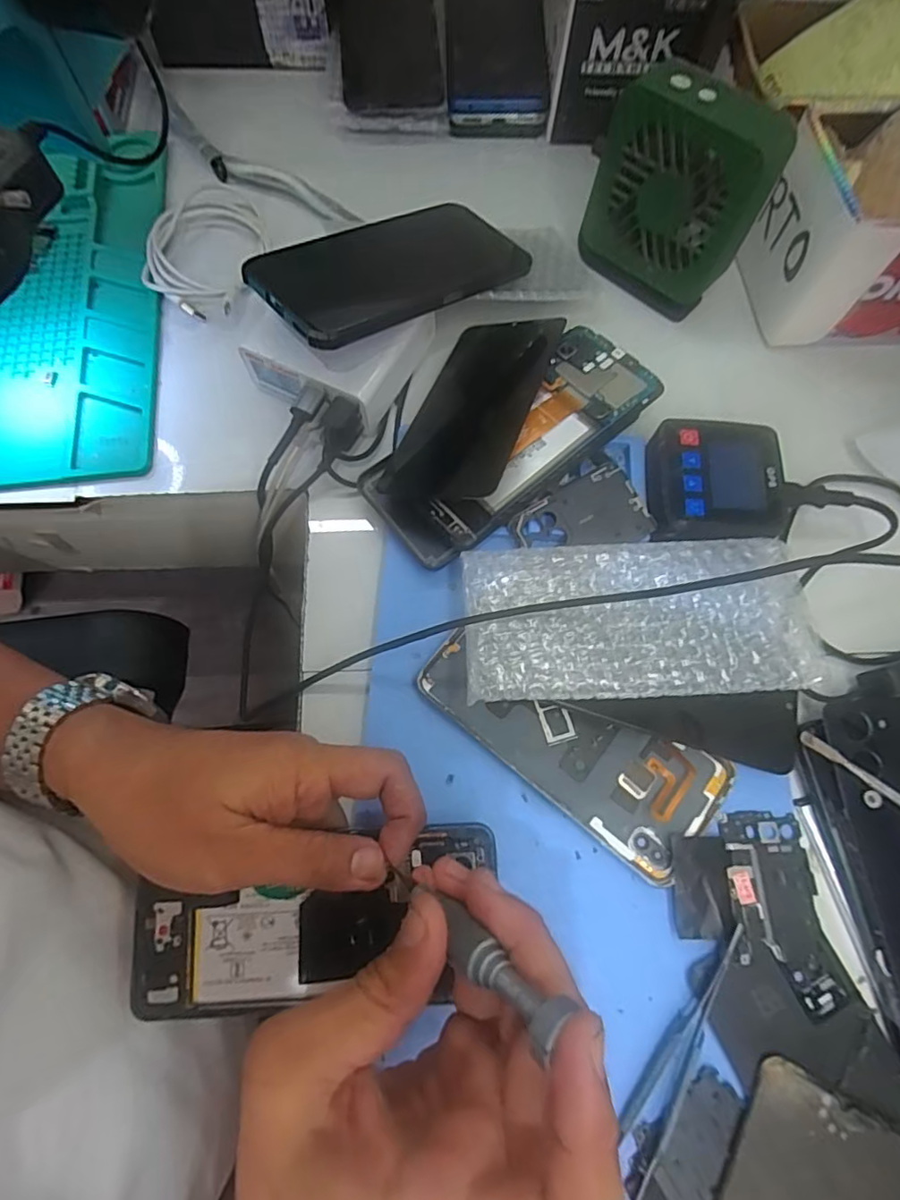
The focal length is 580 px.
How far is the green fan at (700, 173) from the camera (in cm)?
36.2
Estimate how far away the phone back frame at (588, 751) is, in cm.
30.2
